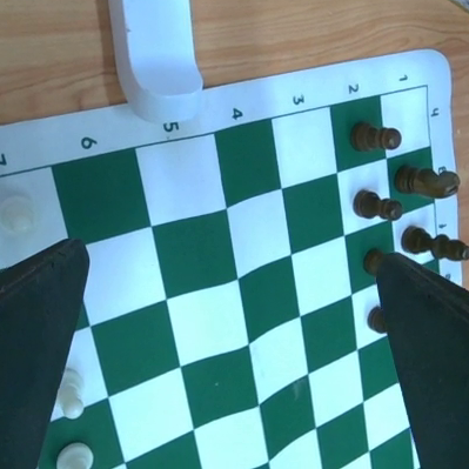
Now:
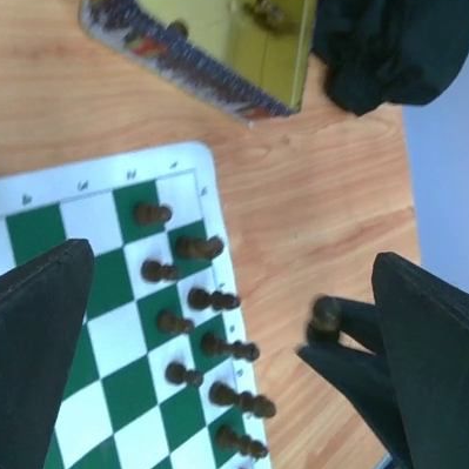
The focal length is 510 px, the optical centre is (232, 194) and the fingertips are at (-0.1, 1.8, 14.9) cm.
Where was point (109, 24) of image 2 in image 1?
out of view
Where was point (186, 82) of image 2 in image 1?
out of view
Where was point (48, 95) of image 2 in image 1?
out of view
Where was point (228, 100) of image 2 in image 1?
out of view
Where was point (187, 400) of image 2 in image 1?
[387, 348]
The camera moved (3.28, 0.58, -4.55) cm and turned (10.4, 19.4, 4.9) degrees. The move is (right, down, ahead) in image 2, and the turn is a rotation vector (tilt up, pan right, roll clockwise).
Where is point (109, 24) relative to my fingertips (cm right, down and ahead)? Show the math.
Same point in image 1: out of view, so can't triangulate
Depth ≈ 30.3 cm
Right of the camera = (x - centre x) × depth / focal length = (109 - 232) × 30.3 / 510 = -7.3 cm
Down from the camera = (y - centre y) × depth / focal length = (24 - 194) × 30.3 / 510 = -10.1 cm
From the fingertips = (right, down, depth) - fingertips = (-7.3, -10.1, 30.3) - (-0.1, 1.8, 14.9) = (-7.2, -11.9, 15.4) cm
Between the fingers? no
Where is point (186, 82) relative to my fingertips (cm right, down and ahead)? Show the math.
Same point in image 1: out of view, so can't triangulate
Depth ≈ 36.3 cm
Right of the camera = (x - centre x) × depth / focal length = (186 - 232) × 36.3 / 510 = -3.3 cm
Down from the camera = (y - centre y) × depth / focal length = (82 - 194) × 36.3 / 510 = -8.0 cm
From the fingertips = (right, down, depth) - fingertips = (-3.3, -8.0, 36.3) - (-0.1, 1.8, 14.9) = (-3.2, -9.8, 21.4) cm
Between the fingers? no
